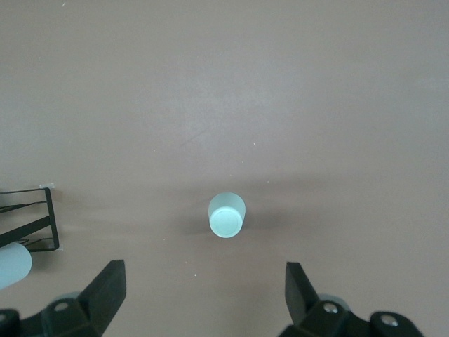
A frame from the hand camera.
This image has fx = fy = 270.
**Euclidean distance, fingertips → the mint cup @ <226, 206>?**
308 millimeters

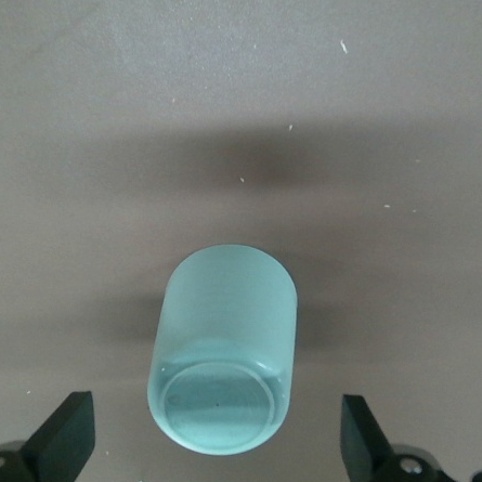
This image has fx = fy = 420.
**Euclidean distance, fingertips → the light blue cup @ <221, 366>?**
20 millimeters

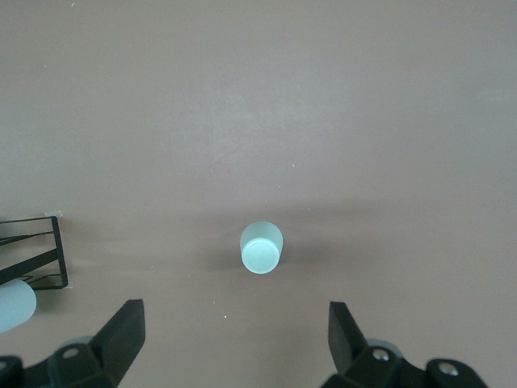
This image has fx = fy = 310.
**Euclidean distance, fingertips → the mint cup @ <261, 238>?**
307 millimeters

